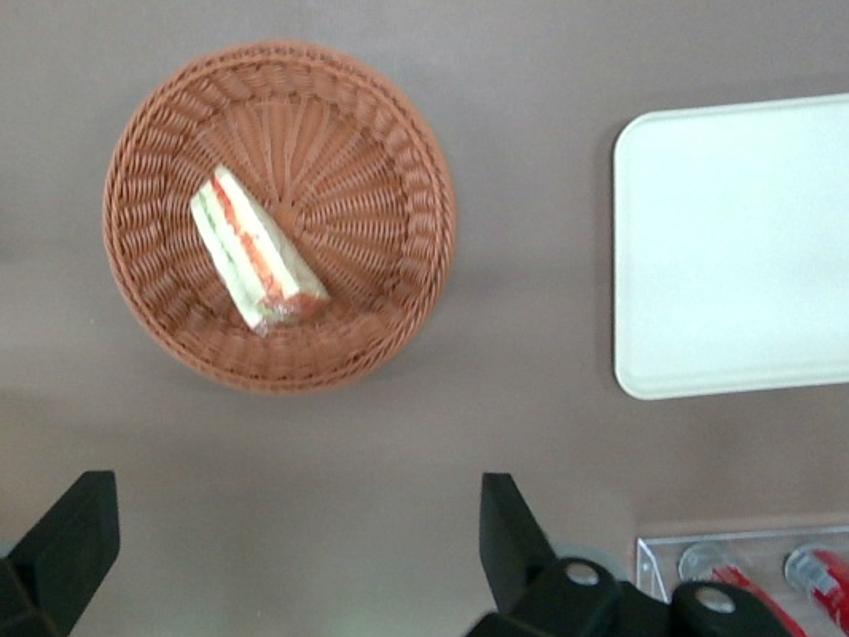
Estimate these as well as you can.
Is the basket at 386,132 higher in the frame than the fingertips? yes
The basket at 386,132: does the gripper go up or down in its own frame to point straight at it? up
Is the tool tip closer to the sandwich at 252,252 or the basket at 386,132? the sandwich
